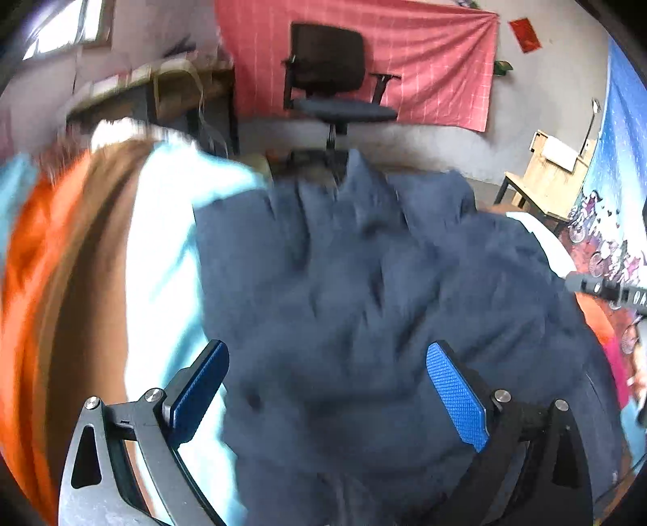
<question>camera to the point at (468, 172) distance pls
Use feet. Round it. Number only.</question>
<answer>5</answer>
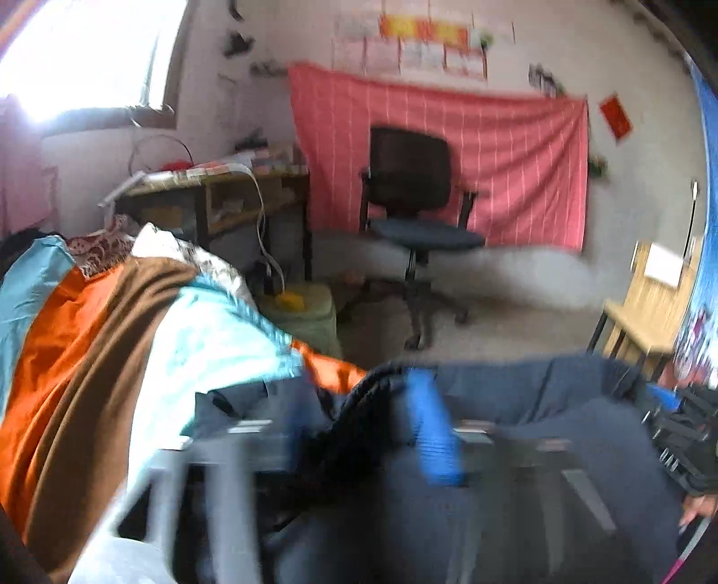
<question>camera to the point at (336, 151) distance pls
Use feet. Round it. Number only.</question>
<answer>4</answer>
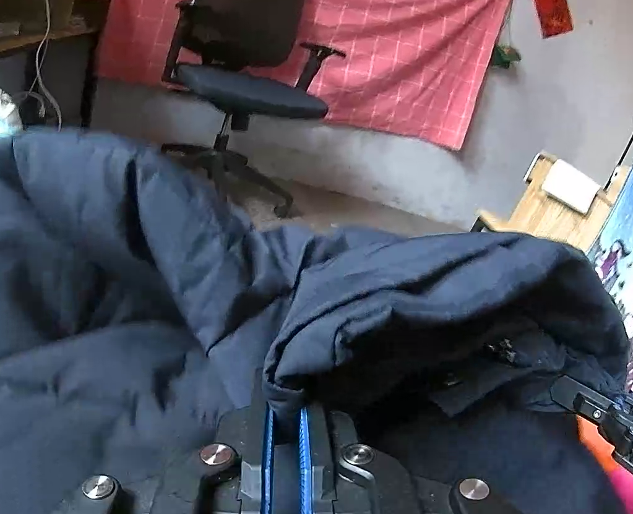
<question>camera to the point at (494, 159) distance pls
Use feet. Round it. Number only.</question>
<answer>7</answer>
